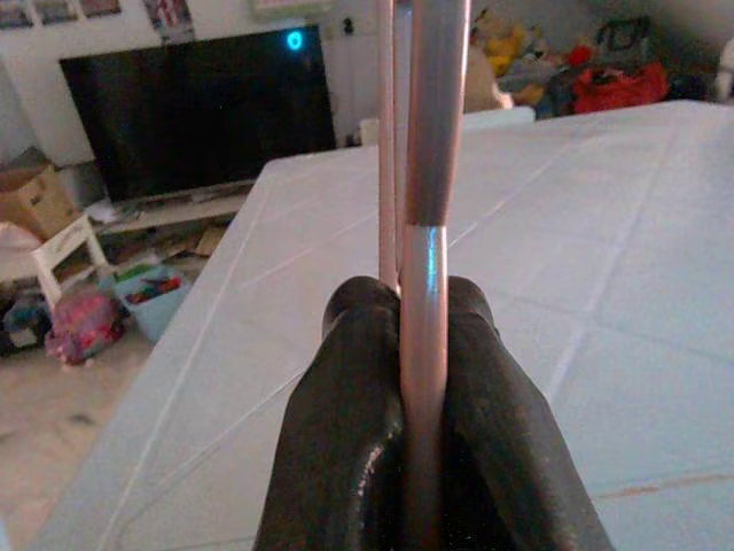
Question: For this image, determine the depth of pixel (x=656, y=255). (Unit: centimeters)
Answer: 30.9

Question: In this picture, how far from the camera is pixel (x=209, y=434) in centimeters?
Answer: 21.1

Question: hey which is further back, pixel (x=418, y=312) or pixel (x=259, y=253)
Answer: pixel (x=259, y=253)

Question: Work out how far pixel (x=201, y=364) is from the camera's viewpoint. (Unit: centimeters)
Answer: 26.3

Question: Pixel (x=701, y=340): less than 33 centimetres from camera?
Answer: Yes.

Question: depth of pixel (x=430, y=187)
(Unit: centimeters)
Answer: 6.4

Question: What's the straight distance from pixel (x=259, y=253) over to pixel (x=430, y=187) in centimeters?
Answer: 36.9

